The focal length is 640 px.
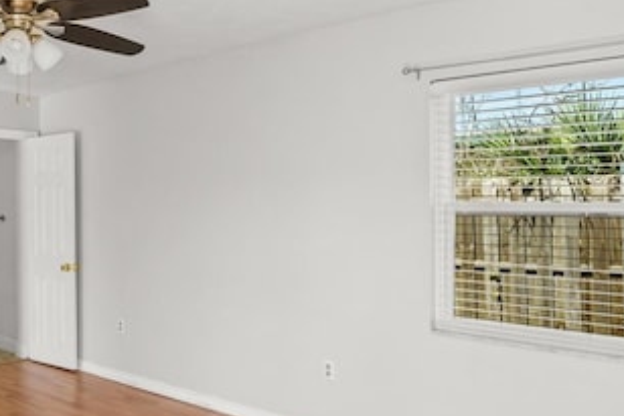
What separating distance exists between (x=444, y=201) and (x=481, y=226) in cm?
22

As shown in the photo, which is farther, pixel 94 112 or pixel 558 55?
pixel 94 112

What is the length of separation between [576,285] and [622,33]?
116 centimetres

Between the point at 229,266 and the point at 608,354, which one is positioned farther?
the point at 229,266

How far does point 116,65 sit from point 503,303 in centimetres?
303

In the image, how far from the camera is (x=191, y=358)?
15.0 feet

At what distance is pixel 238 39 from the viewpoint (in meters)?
4.11

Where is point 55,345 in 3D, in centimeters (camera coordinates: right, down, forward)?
(-226, 123, 533)

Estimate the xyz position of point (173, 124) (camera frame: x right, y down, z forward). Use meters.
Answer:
(-1.04, -0.62, 4.68)

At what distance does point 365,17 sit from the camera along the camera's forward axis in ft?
12.4

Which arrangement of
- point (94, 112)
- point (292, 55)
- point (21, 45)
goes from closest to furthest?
point (21, 45), point (292, 55), point (94, 112)

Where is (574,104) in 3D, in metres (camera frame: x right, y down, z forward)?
(1.20, -0.49, 3.37)

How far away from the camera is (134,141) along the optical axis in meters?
4.90

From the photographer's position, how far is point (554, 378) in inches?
130

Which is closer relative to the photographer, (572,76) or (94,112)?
(572,76)

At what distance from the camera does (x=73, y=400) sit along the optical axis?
4.43 metres

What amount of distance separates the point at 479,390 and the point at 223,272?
1.78 m

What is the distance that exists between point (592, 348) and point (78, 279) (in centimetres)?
382

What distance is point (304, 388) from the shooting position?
13.2 ft

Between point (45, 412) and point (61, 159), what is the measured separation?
220 cm

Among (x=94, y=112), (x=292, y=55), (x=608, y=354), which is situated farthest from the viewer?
(x=94, y=112)

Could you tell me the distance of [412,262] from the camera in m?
3.66

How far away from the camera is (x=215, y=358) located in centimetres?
444
